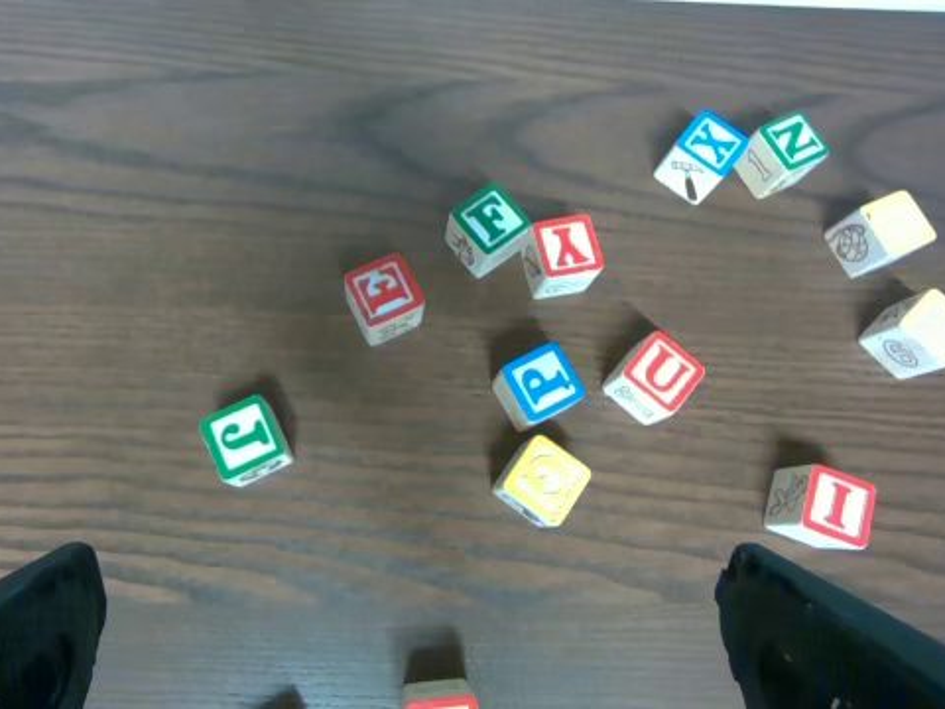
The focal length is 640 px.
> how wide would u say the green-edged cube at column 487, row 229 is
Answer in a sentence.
Width-wise, the green-edged cube at column 487, row 229 comes in at 3.9 cm.
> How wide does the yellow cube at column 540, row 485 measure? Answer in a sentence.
The yellow cube at column 540, row 485 is roughly 3.3 cm across.
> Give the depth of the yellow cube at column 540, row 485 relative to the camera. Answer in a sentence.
The distance from the camera to the yellow cube at column 540, row 485 is 28.3 cm.
